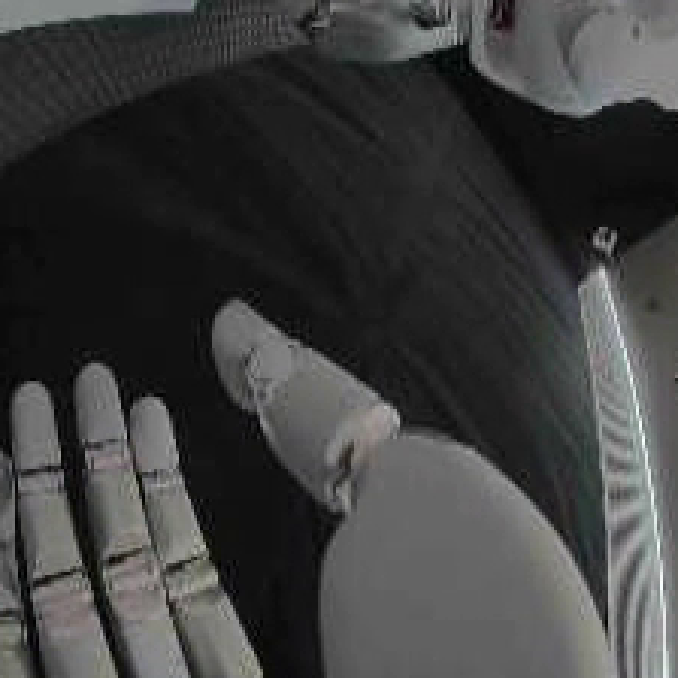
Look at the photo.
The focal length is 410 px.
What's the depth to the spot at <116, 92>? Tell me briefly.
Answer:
Roughly 267 mm.
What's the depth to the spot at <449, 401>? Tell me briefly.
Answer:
Roughly 986 mm.
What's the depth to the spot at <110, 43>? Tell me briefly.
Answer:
Roughly 224 mm.
